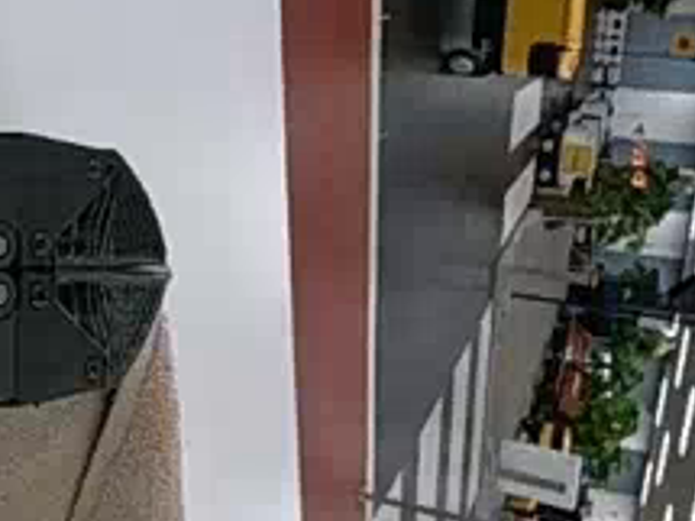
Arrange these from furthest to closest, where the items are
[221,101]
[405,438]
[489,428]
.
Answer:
1. [489,428]
2. [405,438]
3. [221,101]

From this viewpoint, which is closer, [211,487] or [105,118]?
[105,118]

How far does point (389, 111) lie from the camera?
332.3cm

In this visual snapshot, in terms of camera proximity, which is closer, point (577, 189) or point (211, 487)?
point (211, 487)

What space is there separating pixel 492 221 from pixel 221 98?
5.93 m

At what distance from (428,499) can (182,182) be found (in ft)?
16.54

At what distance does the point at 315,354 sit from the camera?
9.407 ft

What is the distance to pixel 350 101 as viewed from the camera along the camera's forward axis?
9.354ft

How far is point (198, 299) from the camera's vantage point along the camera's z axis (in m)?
0.50

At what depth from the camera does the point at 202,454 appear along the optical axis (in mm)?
529

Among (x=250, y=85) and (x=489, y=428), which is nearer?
(x=250, y=85)

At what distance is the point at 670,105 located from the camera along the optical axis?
13903 millimetres

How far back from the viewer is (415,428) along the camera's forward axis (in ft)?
14.81

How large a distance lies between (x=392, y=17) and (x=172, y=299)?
2.96 m

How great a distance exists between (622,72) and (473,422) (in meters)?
10.34

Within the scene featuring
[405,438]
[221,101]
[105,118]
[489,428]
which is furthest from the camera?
[489,428]

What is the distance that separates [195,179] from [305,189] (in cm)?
210.4

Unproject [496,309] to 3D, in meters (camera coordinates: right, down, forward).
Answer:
(1.460, 0.475, 6.757)

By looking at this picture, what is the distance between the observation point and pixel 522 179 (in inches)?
298.20

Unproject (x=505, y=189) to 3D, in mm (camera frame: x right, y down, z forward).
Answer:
(1529, -681, 6646)

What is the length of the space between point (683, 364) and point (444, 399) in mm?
8498

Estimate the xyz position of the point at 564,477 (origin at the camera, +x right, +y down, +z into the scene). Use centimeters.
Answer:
(234.7, 234.6, 738.1)

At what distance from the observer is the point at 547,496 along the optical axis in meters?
7.32
